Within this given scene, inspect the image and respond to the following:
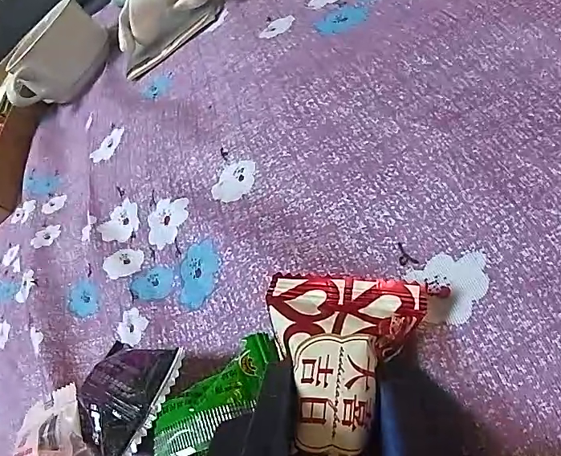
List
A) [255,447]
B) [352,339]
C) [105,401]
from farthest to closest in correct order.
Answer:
[105,401], [352,339], [255,447]

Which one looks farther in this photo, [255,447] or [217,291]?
[217,291]

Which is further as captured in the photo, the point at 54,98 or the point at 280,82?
the point at 54,98

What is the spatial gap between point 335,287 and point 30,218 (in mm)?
232

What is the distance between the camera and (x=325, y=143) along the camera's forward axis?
0.179 metres

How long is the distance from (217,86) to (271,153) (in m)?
0.078

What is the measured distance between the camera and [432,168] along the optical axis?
14.7 centimetres

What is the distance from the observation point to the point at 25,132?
1.262 feet

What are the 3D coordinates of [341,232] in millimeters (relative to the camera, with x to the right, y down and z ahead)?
(19, 1, 154)

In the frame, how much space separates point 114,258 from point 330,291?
124mm

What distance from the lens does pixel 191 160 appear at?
0.218m

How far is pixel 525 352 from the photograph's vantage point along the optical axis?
104mm

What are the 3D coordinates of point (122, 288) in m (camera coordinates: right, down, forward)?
(-0.067, 0.025, 0.201)

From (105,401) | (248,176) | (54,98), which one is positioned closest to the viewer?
(105,401)

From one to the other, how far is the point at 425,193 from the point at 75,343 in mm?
158

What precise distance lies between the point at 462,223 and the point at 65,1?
1.277 feet

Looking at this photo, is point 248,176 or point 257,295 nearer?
point 257,295

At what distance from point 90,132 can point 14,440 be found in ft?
0.663

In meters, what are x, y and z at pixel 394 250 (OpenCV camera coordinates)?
(0.033, 0.007, 0.140)

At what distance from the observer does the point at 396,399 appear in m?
0.098

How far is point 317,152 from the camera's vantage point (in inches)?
7.03

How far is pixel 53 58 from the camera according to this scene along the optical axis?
0.354m

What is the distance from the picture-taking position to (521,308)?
0.362ft
